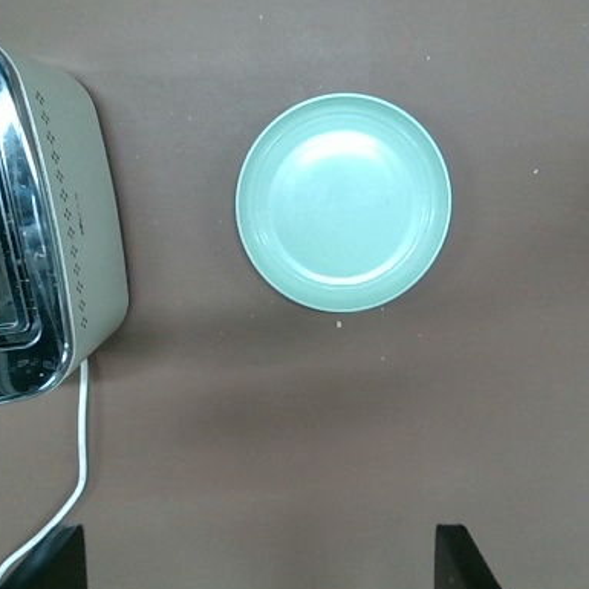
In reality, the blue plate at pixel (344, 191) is 0.199 meters wide.
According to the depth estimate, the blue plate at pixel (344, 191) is 0.560 meters from the camera.
